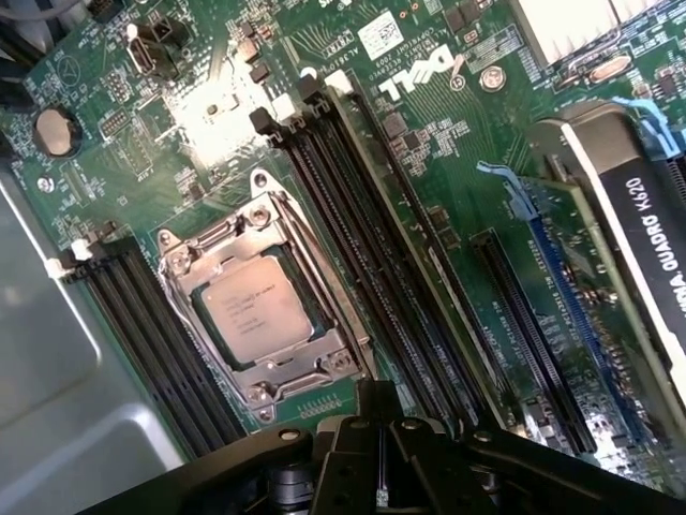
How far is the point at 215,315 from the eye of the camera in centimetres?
18.7

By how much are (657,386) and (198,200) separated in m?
0.170

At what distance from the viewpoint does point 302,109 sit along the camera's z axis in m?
0.152

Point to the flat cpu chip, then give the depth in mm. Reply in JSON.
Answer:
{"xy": [255, 312], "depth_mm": 181}

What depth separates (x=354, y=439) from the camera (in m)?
0.098

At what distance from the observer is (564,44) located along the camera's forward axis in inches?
4.94

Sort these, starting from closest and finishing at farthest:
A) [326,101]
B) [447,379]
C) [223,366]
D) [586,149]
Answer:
1. [586,149]
2. [326,101]
3. [447,379]
4. [223,366]

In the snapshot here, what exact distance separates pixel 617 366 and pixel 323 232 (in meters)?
0.109

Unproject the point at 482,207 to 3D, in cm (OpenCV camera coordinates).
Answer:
(5.1, -2.0, 15.3)

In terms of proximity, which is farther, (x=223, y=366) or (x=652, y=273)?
(x=223, y=366)

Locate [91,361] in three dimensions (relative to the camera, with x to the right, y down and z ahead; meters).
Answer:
(-0.125, 0.049, 0.208)

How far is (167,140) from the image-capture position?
181mm

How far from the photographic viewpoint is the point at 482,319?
16.2 cm

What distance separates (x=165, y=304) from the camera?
0.200m

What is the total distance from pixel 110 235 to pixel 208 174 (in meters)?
0.064

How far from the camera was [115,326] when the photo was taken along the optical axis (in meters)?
0.209

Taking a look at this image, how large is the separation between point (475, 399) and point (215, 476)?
0.378 ft

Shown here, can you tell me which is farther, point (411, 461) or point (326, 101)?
point (326, 101)

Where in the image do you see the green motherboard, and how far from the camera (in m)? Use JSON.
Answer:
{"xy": [450, 161], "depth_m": 0.152}
